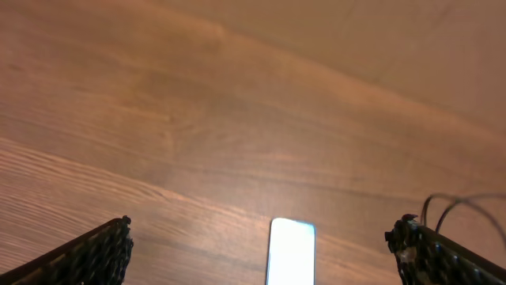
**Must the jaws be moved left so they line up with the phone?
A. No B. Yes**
A

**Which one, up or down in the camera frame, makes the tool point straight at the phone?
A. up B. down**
B

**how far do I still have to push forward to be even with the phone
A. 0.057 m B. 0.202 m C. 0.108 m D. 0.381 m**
B

